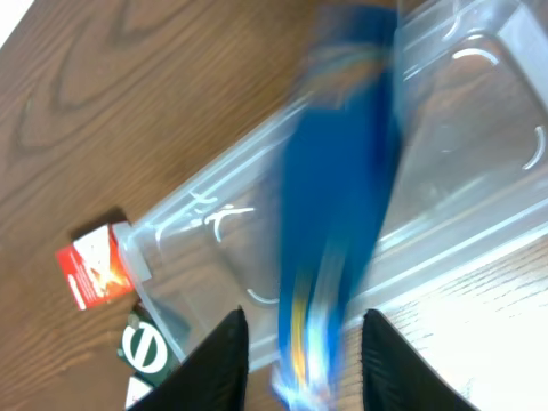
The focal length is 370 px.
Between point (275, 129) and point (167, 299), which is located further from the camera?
point (167, 299)

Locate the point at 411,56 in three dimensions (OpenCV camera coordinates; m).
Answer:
(0.106, -0.115, 0.276)

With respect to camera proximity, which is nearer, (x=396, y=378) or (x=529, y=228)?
(x=396, y=378)

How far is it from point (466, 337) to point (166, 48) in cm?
37.2

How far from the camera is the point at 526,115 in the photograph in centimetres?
25.1

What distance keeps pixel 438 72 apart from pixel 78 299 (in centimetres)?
41.5

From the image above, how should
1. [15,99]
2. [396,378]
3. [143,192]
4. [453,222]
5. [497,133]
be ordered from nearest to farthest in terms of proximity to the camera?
[396,378] < [497,133] < [453,222] < [143,192] < [15,99]

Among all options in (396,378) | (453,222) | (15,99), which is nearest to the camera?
(396,378)

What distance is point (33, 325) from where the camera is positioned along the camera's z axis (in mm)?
498

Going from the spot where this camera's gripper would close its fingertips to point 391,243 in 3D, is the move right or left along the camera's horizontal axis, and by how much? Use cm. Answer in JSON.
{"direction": "right", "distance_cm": 9.1}

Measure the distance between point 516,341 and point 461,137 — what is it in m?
0.168

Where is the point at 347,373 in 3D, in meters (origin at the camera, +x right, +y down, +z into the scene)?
(0.069, 0.156, 0.339)

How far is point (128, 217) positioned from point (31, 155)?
0.149 m

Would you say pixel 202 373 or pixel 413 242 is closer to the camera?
pixel 202 373

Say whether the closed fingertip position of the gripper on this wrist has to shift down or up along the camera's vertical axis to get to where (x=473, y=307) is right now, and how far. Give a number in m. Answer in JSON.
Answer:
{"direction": "down", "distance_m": 0.048}

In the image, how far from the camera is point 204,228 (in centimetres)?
37.4

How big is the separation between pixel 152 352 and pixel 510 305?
0.340 metres

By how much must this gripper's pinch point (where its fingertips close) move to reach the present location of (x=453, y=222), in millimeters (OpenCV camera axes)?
(135, -21, 187)

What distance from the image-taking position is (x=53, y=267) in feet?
1.531

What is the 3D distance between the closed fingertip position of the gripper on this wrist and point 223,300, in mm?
296

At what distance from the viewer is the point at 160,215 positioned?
0.392 m

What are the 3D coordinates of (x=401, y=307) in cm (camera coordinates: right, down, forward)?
(10.9, 8.8, 30.9)

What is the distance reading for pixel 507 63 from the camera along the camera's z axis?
0.251 meters

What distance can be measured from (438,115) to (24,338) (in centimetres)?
56.3

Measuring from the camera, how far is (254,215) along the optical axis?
0.350m

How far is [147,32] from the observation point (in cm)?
36.4

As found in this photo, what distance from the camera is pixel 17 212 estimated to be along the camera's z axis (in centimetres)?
47.5
